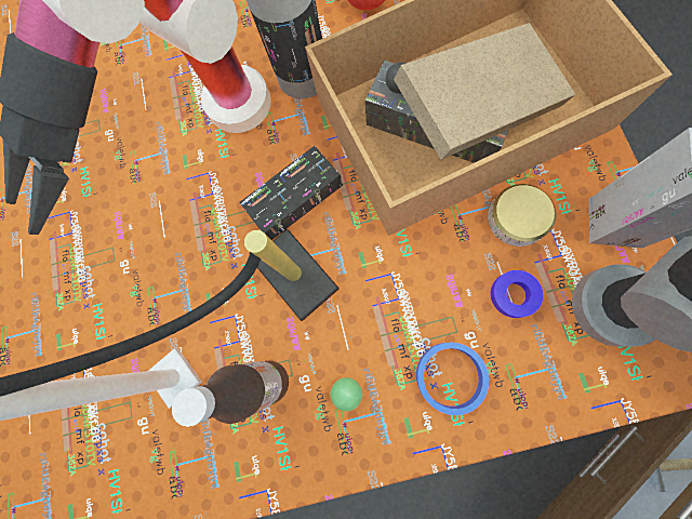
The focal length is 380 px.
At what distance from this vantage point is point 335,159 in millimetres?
612

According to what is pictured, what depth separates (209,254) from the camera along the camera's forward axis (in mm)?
595

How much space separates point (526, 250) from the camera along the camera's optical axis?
553mm

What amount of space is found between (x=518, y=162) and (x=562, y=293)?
0.631 feet

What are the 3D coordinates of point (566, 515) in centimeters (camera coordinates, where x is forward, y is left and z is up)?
(91.6, -52.7, -61.2)

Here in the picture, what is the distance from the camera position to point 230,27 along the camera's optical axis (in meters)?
0.482

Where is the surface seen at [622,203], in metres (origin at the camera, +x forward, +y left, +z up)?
(0.477, -0.344, 0.069)

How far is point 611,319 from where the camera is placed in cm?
48.7

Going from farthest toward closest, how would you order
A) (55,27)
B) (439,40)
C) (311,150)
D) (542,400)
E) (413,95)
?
1. (439,40)
2. (311,150)
3. (542,400)
4. (413,95)
5. (55,27)

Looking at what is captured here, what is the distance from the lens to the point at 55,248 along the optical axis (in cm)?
62.1

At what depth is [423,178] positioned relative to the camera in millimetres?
588

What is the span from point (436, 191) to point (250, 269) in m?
0.246

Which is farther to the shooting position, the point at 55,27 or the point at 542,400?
the point at 542,400

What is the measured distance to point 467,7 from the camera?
0.579m

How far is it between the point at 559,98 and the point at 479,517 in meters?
1.325

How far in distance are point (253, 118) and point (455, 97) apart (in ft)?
1.044

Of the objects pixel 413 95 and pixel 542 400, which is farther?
pixel 542 400
